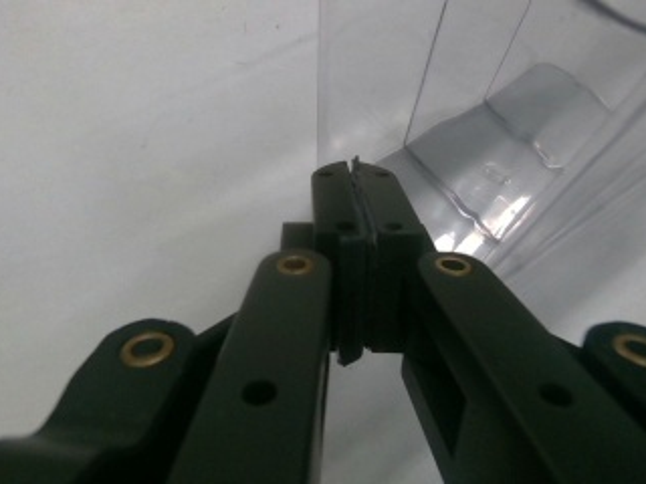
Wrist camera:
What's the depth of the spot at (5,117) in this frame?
16.4 cm.
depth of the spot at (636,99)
18.3 cm.
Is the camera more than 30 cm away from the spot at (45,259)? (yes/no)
No.
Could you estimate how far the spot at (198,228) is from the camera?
14.5 cm.
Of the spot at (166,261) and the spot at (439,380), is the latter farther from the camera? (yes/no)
No.
